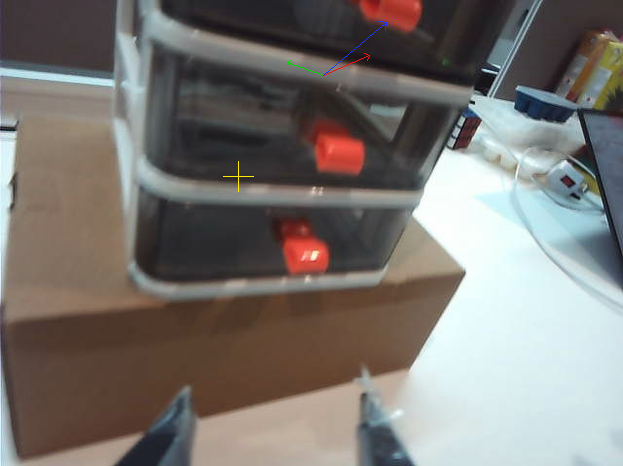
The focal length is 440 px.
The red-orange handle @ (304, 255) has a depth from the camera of 191 mm.
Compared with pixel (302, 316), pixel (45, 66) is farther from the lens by 284 mm.
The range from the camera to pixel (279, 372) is 253 mm.
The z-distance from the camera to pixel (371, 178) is 203 mm.
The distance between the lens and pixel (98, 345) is 184 mm.
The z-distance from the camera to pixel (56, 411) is 195 mm.
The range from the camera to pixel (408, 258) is 273 mm.
